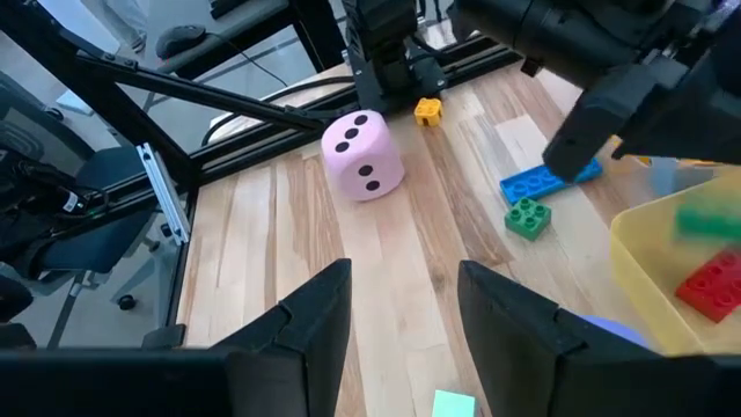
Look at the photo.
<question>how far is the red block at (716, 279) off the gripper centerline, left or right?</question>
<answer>right 25.1 cm</answer>
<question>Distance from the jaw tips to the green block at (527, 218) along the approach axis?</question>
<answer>24.4 cm</answer>
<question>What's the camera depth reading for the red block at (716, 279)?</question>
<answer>28.4 cm</answer>
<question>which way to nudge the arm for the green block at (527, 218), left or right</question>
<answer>right</answer>
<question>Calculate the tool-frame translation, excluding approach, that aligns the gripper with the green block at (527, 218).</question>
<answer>right 14.0 cm, down 8.0 cm</answer>
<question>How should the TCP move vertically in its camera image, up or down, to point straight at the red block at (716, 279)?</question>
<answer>down</answer>
